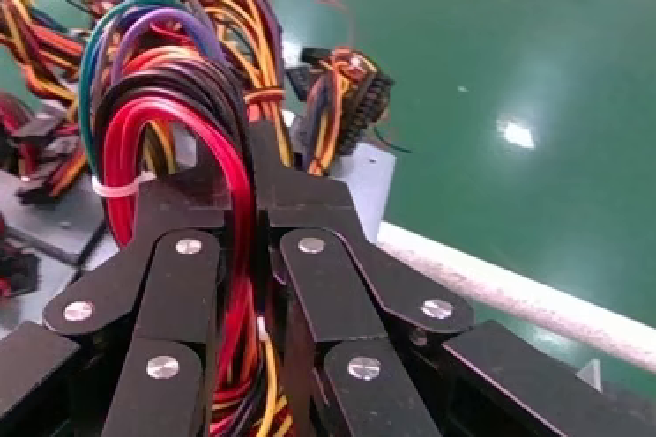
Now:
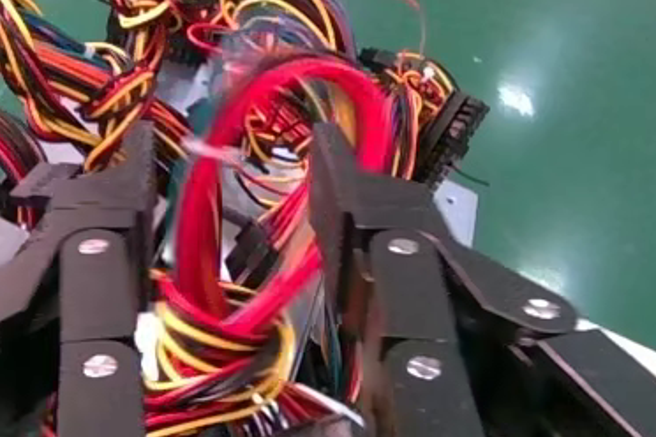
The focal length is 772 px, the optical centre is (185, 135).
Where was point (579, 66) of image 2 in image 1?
[566, 91]
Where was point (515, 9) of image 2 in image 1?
[502, 41]
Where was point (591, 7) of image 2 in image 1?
[576, 36]
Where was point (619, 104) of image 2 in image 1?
[607, 127]
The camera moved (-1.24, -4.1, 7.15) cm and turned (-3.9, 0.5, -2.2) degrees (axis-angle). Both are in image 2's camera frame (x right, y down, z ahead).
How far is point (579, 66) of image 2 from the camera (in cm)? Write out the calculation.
Match in image 1: (566, 91)
Lens distortion: small
With the camera's turn undone = (566, 91) rotated by (3.9, -0.5, 2.2) degrees = (562, 53)
Parallax in x = 562 − 579 = -17 px
Pixels from centre = 562 − 185 = 377 px
Depth = (focal length × move right − pixels from centre × move ahead) / parallax = (772 × (-1.24) − 377 × 7.15) / (-17) = (-957.28 − 2695.55) / (-17) = -3652.83 / (-17) = 214.9 cm
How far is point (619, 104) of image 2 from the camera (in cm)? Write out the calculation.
Match in image 1: (607, 127)
Lens distortion: small
With the camera's turn undone = (607, 127) rotated by (3.9, -0.5, 2.2) degrees = (600, 91)
Parallax in x = 600 − 619 = -19 px
Pixels from centre = 600 − 185 = 415 px
Depth = (focal length × move right − pixels from centre × move ahead) / parallax = (772 × (-1.24) − 415 × 7.15) / (-19) = (-957.28 − 2967.25) / (-19) = -3924.53 / (-19) = 206.6 cm
